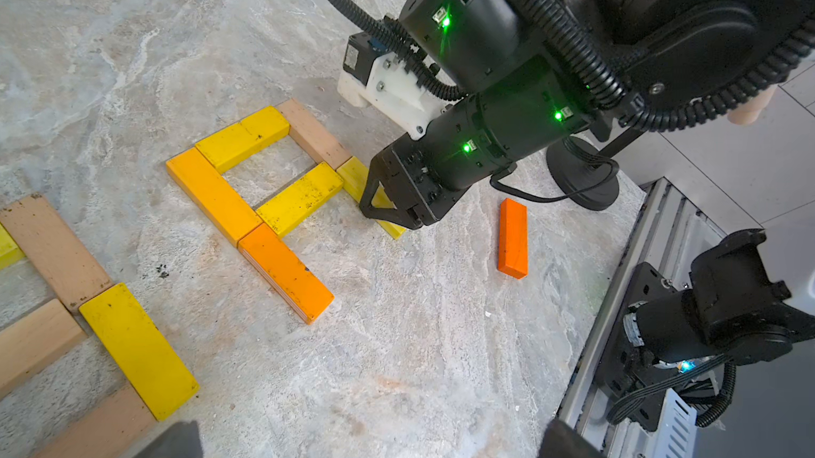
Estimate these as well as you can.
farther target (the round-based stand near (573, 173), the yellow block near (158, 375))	round-based stand
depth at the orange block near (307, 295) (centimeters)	28.9
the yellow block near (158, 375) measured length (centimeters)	9.0
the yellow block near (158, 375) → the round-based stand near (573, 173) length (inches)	20.6
